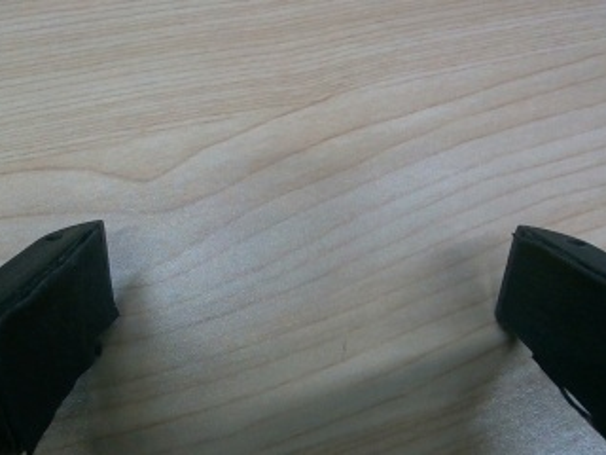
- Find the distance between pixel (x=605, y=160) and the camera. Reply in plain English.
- In this image, the depth of pixel (x=605, y=160) is roughly 13.0 centimetres.
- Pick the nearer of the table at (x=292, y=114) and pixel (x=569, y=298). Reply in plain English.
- Between the table at (x=292, y=114) and pixel (x=569, y=298), the lens is nearest to pixel (x=569, y=298).
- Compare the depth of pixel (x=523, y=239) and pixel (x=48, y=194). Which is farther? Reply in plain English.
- Of pixel (x=523, y=239) and pixel (x=48, y=194), the more distant from the viewpoint is pixel (x=48, y=194).
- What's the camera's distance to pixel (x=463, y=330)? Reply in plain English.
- The image puts pixel (x=463, y=330) at a depth of 10.6 centimetres.
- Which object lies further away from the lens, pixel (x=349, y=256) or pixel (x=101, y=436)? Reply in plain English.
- Given pixel (x=349, y=256) and pixel (x=101, y=436), the farther one from the lens is pixel (x=349, y=256).
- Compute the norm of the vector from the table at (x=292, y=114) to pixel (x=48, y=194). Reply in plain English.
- The estimated distance from pixel (x=48, y=194) to the table at (x=292, y=114) is 7.5 centimetres.
